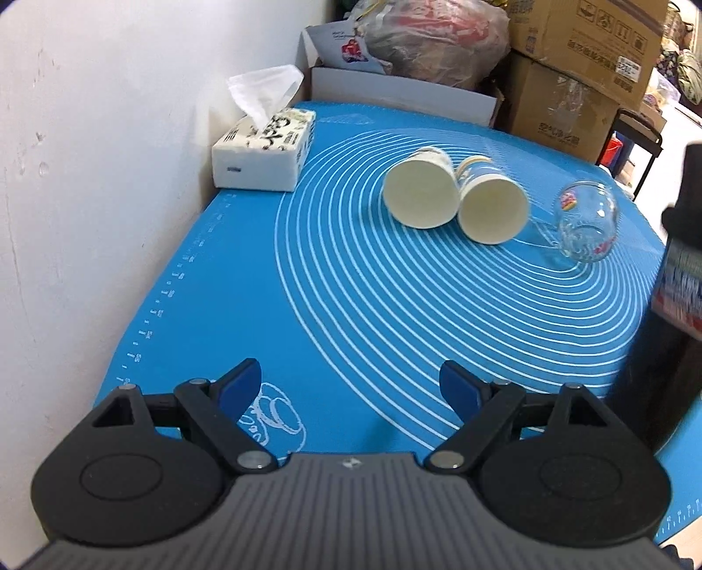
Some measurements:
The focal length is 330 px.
The distance of the surface at 129,356 from the surface at 420,283 is about two hundred twenty-two millimetres.
When the surface at 335,65 and the surface at 569,235 are compared by distance to the camera, the closer is the surface at 569,235.
The depth of the surface at 514,215 is two hundred seventy-two millimetres.
The z-distance from the camera to the surface at 420,283 is two hundred fifty-three millimetres.
From the viewpoint of this photo, the surface at 129,356 is one hundred eighty-three millimetres away.
The estimated depth of the surface at 194,212 from the camera is three hundred five millimetres.
